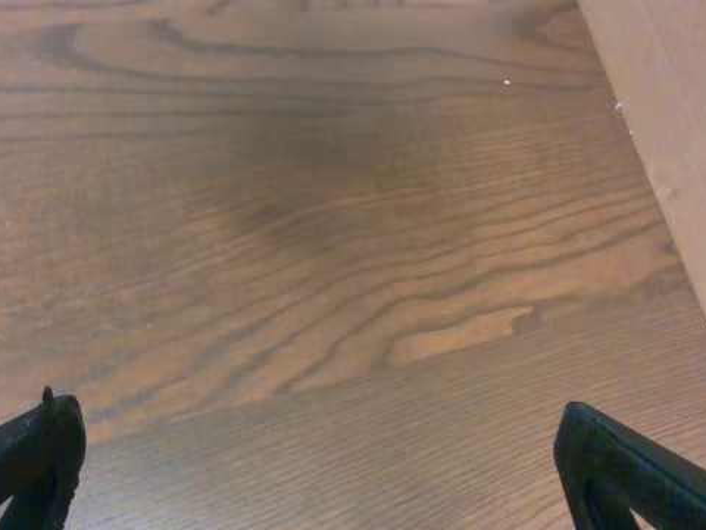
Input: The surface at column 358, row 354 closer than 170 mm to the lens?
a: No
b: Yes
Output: a
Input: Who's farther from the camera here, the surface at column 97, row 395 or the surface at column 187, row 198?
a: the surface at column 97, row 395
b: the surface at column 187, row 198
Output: b
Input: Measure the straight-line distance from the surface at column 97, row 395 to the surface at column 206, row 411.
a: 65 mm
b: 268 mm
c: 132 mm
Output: a
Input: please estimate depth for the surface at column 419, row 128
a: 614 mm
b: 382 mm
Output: b
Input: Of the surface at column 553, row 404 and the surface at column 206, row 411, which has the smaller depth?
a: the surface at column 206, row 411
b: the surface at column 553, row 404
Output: a
